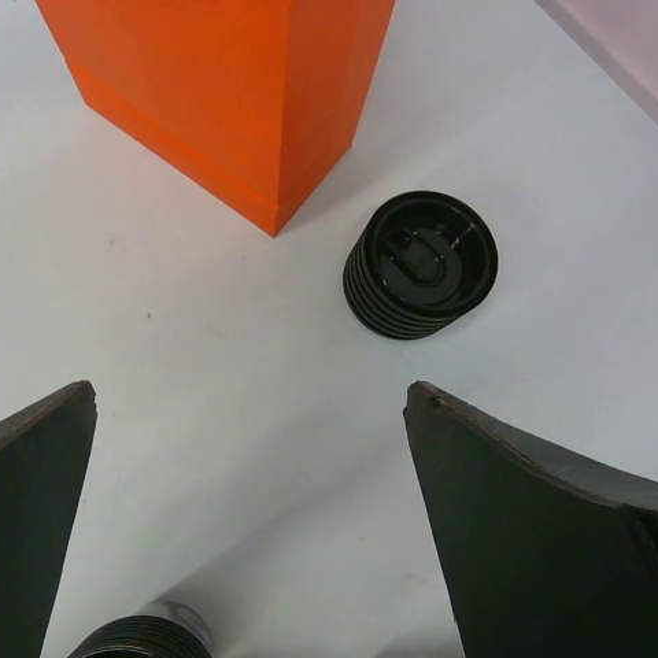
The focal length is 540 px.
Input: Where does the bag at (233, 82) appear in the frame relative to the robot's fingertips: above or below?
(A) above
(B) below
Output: (A)
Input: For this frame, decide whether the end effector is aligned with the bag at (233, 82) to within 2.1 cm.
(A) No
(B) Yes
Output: (B)
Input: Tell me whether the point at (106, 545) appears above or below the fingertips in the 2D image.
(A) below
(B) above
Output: (A)
